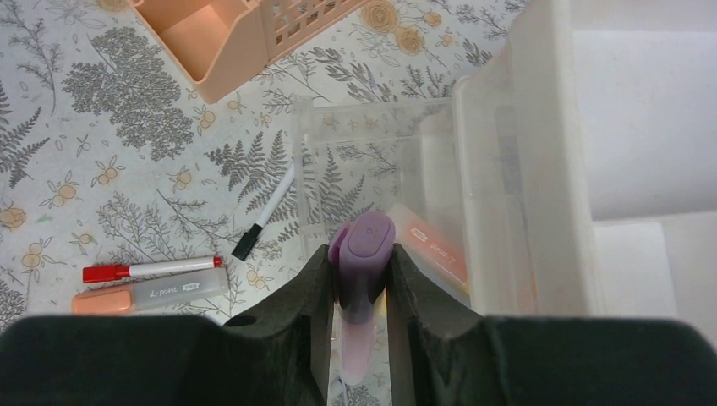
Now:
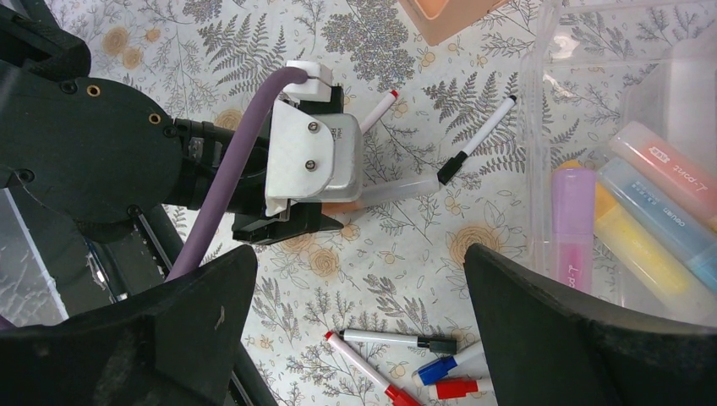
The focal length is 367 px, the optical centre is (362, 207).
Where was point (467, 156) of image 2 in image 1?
[263, 227]
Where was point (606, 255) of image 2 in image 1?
hidden
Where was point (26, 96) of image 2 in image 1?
moved
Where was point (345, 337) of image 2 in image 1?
out of view
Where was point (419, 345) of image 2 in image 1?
out of view
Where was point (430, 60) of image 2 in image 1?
[210, 120]
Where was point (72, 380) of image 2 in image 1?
on the gripper
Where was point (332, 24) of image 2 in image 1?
[78, 76]
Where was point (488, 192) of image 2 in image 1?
[290, 259]
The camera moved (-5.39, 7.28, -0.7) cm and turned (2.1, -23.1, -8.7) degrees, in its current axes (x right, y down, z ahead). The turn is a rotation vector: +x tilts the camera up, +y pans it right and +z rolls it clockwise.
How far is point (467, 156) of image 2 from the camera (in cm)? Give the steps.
Match in image 1: (263, 227)
Lens distortion: small
With the camera's turn undone = (263, 227) rotated by (-2.1, 23.1, 8.7) degrees = (410, 236)
Disparity in y = 236 - 156 = 80 px
Pixels from centre = 236 - 207 = 29 px
Depth = (focal length * move down - pixels from centre * move ahead) / disparity = (367 * 7.28 - 29 * (-0.7)) / 80 = (2671.76 - (-20.3)) / 80 = 2692.06 / 80 = 33.7 cm
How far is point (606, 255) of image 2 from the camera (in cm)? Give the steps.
Match in image 1: hidden, so can't triangulate
Depth by eye: about 30.6 cm
